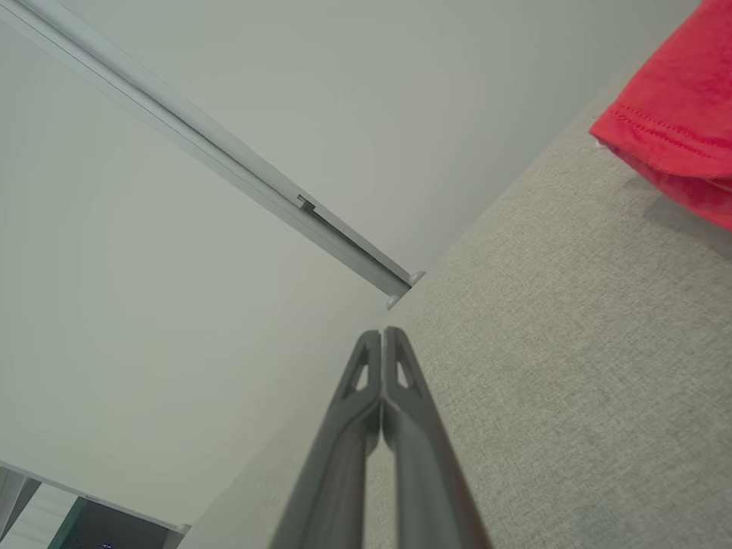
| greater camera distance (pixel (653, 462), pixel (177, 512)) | Pixel (177, 512). |
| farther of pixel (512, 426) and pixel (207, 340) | Pixel (207, 340). |
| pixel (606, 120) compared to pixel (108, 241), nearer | Pixel (606, 120). |
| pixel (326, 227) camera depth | 71.9 centimeters. |
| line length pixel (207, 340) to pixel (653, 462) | 81.4 centimeters. |
